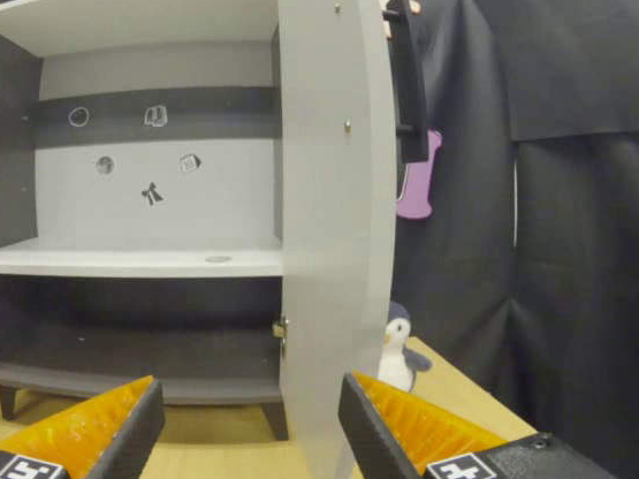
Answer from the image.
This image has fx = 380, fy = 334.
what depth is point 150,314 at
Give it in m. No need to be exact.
Judging by eye, point 150,314 is 0.71 metres from the camera.
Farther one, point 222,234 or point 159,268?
In this photo, of point 222,234 and point 159,268, the more distant one is point 222,234.
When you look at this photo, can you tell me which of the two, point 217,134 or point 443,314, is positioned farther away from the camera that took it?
Seen from the camera, of point 217,134 and point 443,314 the further one is point 443,314.
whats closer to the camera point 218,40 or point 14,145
Point 218,40 and point 14,145 differ in depth, and the closer of them is point 14,145.
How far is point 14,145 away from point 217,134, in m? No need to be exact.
The Euclidean distance from point 14,145 to point 217,134 measures 0.39 metres.
